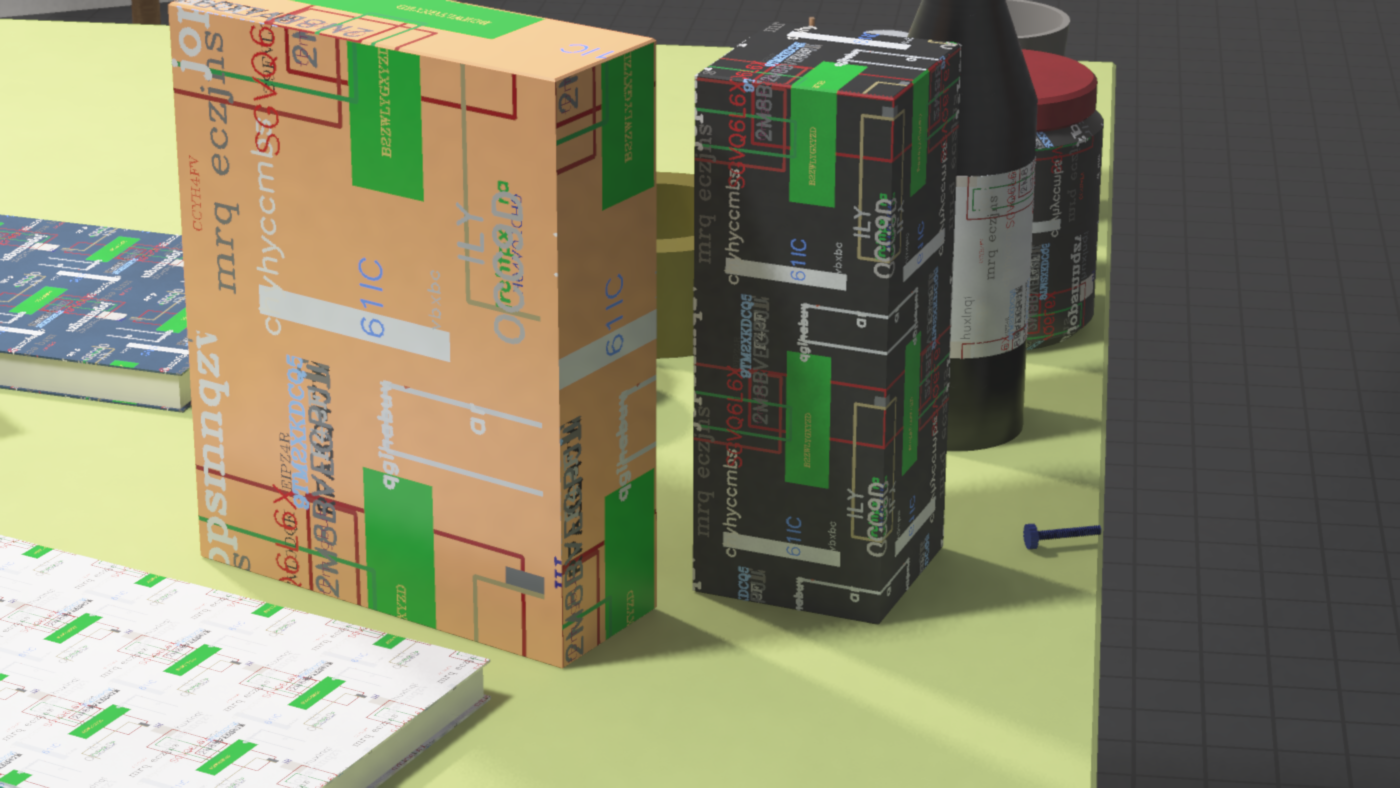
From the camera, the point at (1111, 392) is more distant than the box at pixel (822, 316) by 191.4 cm.
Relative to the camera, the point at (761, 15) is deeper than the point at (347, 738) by 319.1 cm.
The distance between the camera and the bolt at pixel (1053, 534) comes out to 121.3 cm.
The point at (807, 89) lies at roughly 109.2 cm from the camera.
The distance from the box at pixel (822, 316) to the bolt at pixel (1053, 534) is 15.2 cm.
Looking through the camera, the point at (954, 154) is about 115.4 cm away.
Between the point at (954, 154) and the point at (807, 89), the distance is 8.4 cm.
